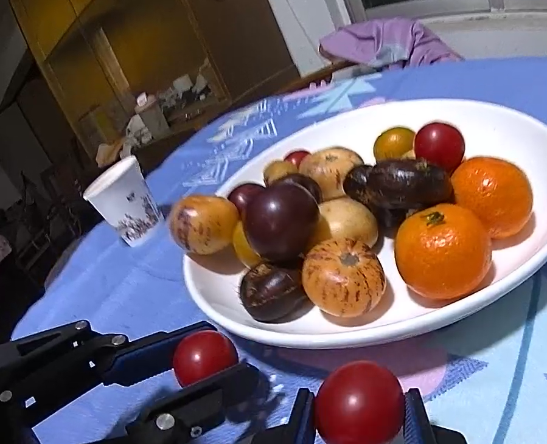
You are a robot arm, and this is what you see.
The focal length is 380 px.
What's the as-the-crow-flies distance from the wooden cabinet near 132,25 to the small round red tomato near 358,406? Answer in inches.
79 inches
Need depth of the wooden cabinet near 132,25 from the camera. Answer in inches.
63 inches
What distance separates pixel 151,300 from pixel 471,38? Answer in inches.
50 inches
